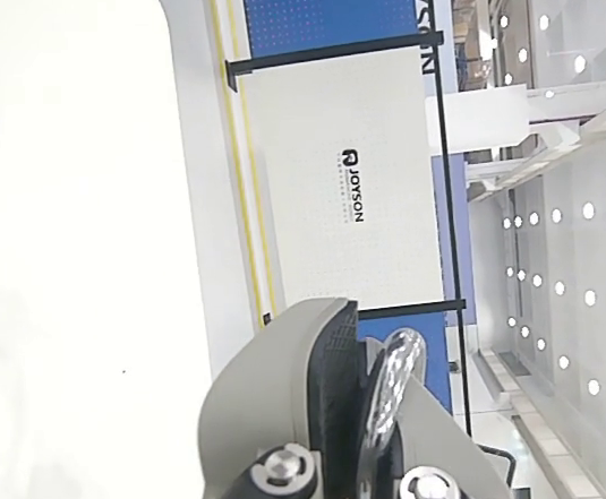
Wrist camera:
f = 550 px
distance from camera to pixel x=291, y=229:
10.9 feet
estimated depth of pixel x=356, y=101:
10.4 feet
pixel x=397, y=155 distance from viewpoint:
10.2 feet
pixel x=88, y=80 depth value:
1.5 feet
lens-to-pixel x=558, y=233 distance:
32.0 feet
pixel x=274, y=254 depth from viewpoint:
11.0 feet
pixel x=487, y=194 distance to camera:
33.6 feet
